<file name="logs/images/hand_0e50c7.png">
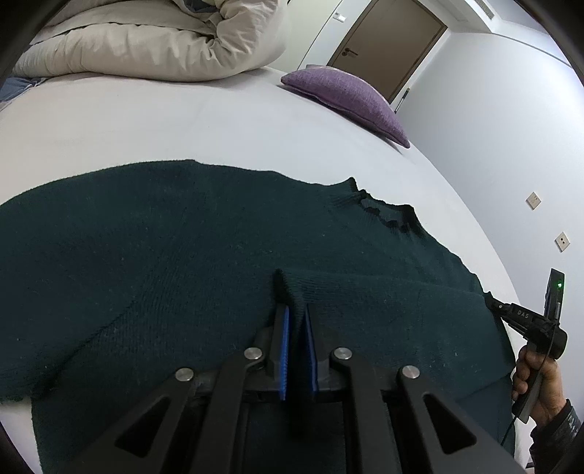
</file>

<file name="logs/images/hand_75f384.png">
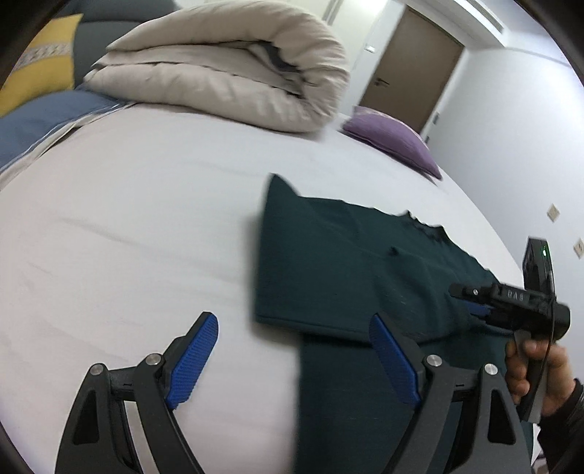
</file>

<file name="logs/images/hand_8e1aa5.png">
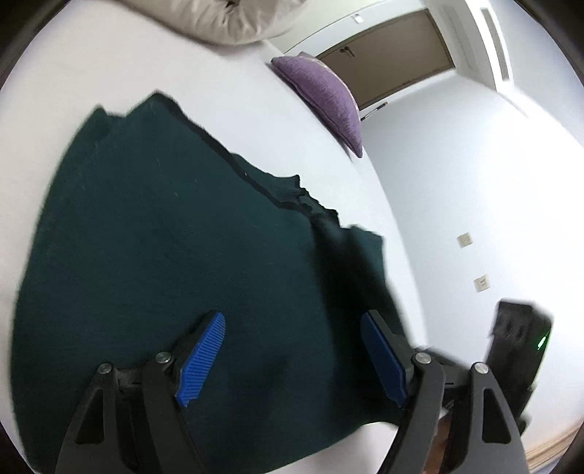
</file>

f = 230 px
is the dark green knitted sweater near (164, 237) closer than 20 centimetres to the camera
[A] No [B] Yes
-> B
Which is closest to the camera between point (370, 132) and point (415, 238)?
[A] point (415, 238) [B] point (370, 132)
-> A
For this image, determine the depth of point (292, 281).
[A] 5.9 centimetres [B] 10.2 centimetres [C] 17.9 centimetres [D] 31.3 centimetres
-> C
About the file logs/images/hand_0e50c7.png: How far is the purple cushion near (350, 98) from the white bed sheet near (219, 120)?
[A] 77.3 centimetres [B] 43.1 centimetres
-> B
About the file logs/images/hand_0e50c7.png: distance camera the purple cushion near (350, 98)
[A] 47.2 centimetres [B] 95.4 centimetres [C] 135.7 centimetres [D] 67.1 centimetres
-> A
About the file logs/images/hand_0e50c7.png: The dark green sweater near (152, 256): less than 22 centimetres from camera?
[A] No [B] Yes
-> B
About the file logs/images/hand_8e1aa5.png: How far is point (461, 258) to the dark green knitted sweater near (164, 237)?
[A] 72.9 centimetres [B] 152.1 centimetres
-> B
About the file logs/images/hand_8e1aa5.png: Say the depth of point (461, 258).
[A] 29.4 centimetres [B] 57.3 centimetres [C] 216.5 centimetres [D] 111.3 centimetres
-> D
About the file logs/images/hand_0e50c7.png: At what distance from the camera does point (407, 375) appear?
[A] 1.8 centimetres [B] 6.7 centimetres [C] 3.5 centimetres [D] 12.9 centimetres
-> B
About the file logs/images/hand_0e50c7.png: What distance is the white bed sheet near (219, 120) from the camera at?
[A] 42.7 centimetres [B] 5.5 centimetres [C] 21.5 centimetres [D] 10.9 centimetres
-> C
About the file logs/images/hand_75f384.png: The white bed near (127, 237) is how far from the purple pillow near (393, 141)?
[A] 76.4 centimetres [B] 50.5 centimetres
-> A
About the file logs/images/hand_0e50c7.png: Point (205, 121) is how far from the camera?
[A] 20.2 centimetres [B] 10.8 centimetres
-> A
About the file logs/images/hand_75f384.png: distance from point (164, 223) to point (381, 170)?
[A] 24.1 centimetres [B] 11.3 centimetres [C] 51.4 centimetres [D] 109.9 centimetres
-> C
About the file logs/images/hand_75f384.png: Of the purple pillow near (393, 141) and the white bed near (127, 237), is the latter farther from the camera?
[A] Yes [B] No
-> B
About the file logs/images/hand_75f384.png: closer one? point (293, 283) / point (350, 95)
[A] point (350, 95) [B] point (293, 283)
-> B
